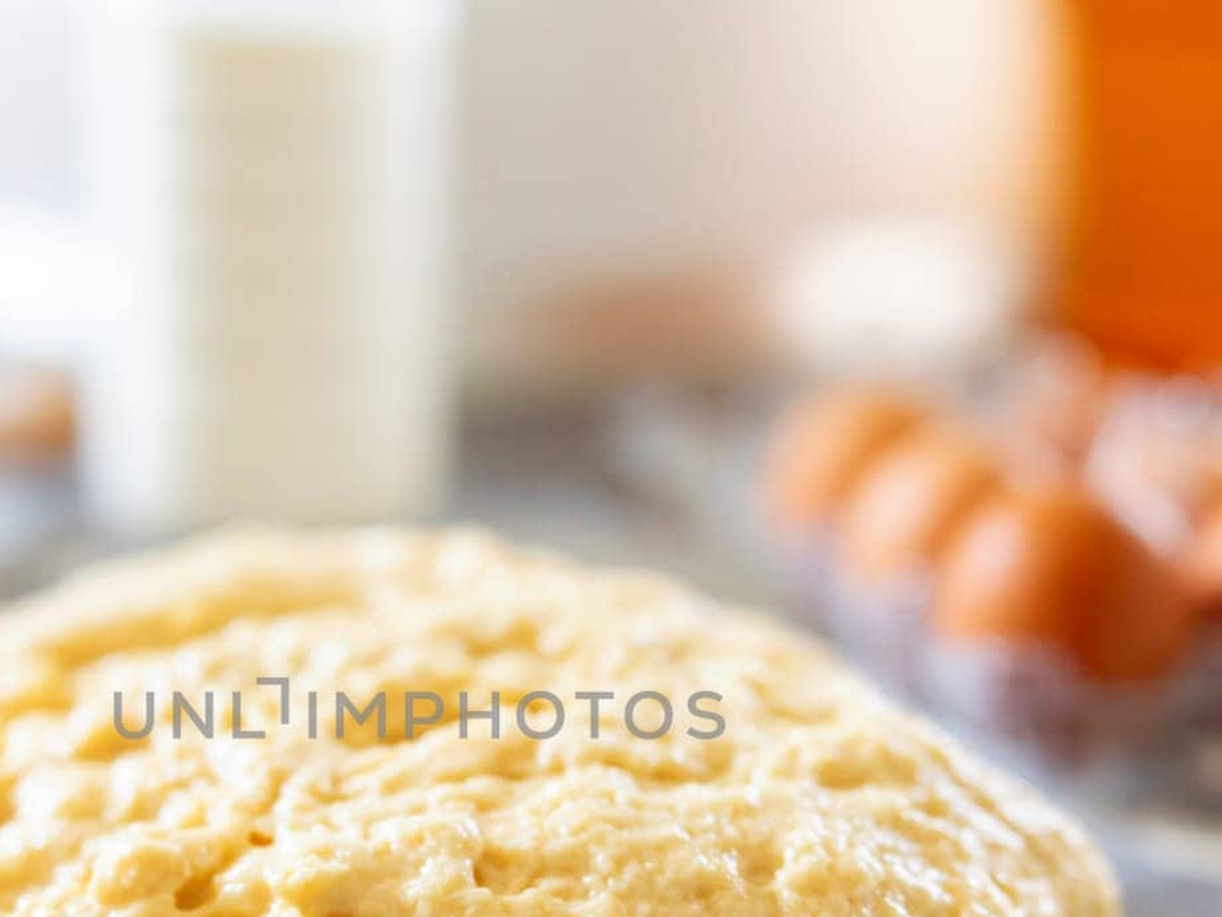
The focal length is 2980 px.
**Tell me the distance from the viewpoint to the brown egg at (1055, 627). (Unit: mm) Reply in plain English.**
Depth: 610 millimetres.

